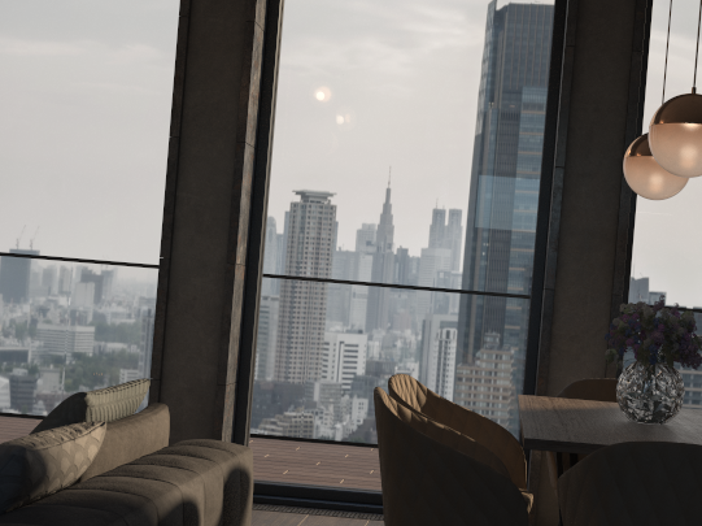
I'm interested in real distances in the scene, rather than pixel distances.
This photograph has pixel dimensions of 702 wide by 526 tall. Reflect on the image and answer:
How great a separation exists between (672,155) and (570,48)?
2.54m

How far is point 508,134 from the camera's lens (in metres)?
5.90

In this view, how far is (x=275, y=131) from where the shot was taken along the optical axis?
6063 millimetres

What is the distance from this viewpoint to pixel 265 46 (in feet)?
19.8

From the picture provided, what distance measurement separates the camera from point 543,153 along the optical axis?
584cm

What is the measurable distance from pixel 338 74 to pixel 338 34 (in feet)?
0.69

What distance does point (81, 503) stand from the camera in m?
2.59

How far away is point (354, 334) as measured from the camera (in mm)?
5968

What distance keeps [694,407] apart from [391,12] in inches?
101

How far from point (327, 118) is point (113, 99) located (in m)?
1.13

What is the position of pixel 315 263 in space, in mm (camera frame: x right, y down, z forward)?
(-177, 2, 6009)

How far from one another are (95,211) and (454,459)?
3609mm

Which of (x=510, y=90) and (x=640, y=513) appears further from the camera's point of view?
(x=510, y=90)

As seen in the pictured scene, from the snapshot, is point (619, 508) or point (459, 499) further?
point (459, 499)

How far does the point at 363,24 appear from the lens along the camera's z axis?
6.03 meters

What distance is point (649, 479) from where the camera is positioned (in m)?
2.43

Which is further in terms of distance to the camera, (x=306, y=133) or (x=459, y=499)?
(x=306, y=133)

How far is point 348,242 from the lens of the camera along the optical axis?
599 cm

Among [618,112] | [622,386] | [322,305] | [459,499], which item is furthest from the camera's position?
[322,305]

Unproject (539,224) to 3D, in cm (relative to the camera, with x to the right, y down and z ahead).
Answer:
(96, -20, 582)

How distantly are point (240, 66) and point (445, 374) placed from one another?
73.2 inches

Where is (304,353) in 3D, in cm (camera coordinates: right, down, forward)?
(-24, 47, 600)

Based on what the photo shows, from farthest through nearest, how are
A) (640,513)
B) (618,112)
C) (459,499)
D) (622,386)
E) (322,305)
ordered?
(322,305), (618,112), (622,386), (459,499), (640,513)
